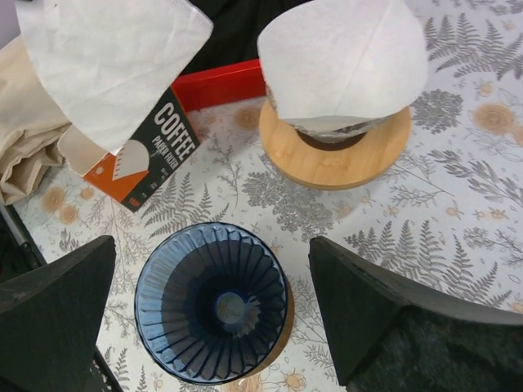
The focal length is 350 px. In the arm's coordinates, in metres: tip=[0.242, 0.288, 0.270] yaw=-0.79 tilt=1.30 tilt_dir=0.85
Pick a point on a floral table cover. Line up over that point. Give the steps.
Floral table cover: at (449, 220)
Where the gripper would land: (252, 287)
Gap right in the picture ≈ 0.191 m
Gap up in the picture ≈ 0.085 m
Picture right, in the arm's axes = (cos(yaw), sin(yaw)) = (cos(-0.79), sin(-0.79)) = (0.704, -0.710)
Picture up, in the arm's axes = (-sin(yaw), cos(yaw)) = (0.710, 0.704)
Move = gap right × picture right + gap up × picture up = 0.191 × (0.704, -0.710) + 0.085 × (0.710, 0.704) = (0.195, -0.076) m
New position = tip + move = (0.242, 0.288) + (0.195, -0.076) = (0.437, 0.212) m
Distance to move = √(0.195² + (-0.076)²) = 0.209 m
Already lined up (within 0.02 m)? 0.209 ≥ 0.02, so no
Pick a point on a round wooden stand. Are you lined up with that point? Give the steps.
Round wooden stand: at (328, 171)
Where the gripper would land: (252, 287)
Gap right in the picture ≈ 0.063 m
Gap up in the picture ≈ 0.087 m
Picture right, in the arm's axes = (cos(yaw), sin(yaw)) = (cos(-0.79), sin(-0.79)) = (0.704, -0.710)
Picture up, in the arm's axes = (-sin(yaw), cos(yaw)) = (0.710, 0.704)
Move = gap right × picture right + gap up × picture up = 0.063 × (0.704, -0.710) + 0.087 × (0.710, 0.704) = (0.106, 0.017) m
New position = tip + move = (0.242, 0.288) + (0.106, 0.017) = (0.348, 0.305) m
Distance to move = √(0.106² + 0.017²) = 0.107 m
Lined up (within 0.02 m)? 0.107 ≥ 0.02, so no
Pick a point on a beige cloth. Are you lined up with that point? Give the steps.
Beige cloth: at (6, 126)
Where the gripper would land: (252, 287)
Gap right in the picture ≈ -0.327 m
Gap up in the picture ≈ 0.237 m
Picture right, in the arm's axes = (cos(yaw), sin(yaw)) = (cos(-0.79), sin(-0.79)) = (0.704, -0.710)
Picture up, in the arm's axes = (-sin(yaw), cos(yaw)) = (0.710, 0.704)
Move = gap right × picture right + gap up × picture up = -0.327 × (0.704, -0.710) + 0.237 × (0.710, 0.704) = (-0.062, 0.399) m
New position = tip + move = (0.242, 0.288) + (-0.062, 0.399) = (0.180, 0.687) m
Distance to move = √((-0.062)² + 0.399²) = 0.404 m
Lined up (within 0.02 m)? 0.404 ≥ 0.02, so no
